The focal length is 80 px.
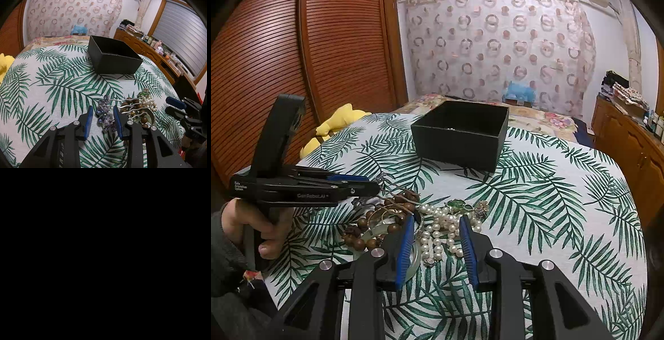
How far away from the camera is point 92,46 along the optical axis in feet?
0.65

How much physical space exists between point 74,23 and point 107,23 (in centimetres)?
81.3

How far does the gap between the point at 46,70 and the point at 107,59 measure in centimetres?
14.3

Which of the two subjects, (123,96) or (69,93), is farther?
(123,96)

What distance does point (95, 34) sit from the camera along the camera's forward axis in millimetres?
1702

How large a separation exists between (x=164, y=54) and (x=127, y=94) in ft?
5.26

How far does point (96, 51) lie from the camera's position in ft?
0.55

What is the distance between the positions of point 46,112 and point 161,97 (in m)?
0.31

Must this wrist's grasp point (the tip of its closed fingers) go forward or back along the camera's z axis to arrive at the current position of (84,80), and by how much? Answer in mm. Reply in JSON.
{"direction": "forward", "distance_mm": 34}

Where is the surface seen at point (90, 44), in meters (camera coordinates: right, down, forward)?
(-0.039, -0.131, 0.210)

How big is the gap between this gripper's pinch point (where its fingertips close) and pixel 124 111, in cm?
3.9

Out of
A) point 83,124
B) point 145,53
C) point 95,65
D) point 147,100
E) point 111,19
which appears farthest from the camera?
point 111,19

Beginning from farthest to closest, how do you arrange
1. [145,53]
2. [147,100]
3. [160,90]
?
[145,53]
[160,90]
[147,100]

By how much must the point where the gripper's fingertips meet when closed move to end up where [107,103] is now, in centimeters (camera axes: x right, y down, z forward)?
(0.7, -0.7, 1.2)

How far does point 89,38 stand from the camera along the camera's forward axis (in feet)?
3.62

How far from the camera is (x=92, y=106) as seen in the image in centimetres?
11.4

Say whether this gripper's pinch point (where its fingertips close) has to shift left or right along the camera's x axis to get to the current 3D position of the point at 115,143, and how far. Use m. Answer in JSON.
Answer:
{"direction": "right", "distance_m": 0.019}

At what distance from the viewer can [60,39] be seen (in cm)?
89.9

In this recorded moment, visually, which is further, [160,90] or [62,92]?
[160,90]

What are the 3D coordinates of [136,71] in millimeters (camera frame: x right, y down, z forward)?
(114, -54, 251)

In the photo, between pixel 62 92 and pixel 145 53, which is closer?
pixel 62 92

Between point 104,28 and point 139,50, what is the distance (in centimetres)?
110.6

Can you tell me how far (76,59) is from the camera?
0.20m

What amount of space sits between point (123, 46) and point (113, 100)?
0.692ft

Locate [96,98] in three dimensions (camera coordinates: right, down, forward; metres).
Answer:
(-0.012, 0.019, 0.148)

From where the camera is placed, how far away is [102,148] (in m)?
0.10

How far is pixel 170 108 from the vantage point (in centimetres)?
10.3
